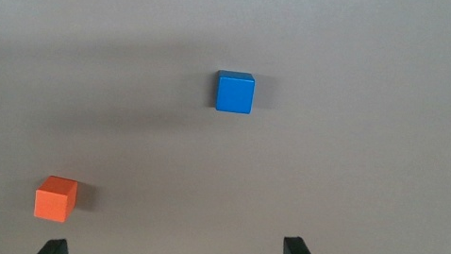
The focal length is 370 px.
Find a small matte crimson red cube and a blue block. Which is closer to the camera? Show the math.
Small matte crimson red cube: at (57, 194), depth ≈ 56.5 cm
Blue block: at (237, 85), depth ≈ 51.0 cm
Depths: 51.0 < 56.5
Answer: blue block
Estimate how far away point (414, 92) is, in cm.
55.0
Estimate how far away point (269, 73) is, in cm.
54.9
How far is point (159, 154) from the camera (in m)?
0.593
